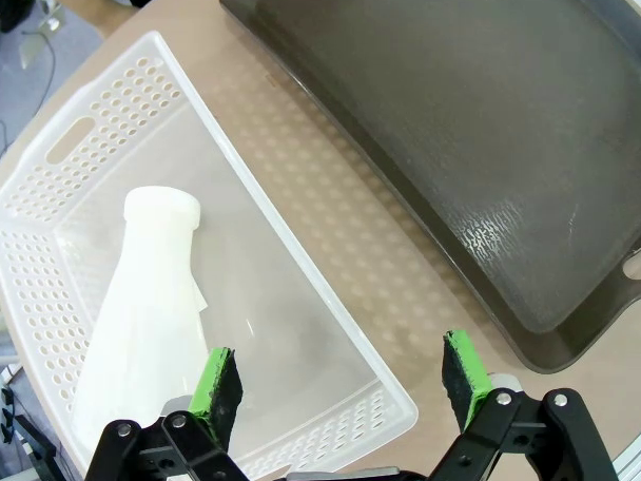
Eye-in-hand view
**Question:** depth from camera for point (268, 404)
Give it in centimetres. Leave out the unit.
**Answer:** 24.8

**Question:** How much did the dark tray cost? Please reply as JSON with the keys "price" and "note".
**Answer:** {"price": null, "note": "The photo doesn't show what the tray cost, so I can't tell."}

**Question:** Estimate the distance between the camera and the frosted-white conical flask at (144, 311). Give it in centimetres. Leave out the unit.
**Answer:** 19.9

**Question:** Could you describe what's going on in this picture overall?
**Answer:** A pair of black gripper fingers with green parts reaches in over a beige tabletop. On one side is a white plastic basket with a white bottle-like container lying in it, and on the other is a large dark tray. A bit of floor with some cables shows past the edge of the table.

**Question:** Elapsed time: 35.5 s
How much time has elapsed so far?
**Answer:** 35.5 seconds

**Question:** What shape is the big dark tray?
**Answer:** Rectangular with rounded corners

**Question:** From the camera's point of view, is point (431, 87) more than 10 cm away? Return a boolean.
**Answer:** True

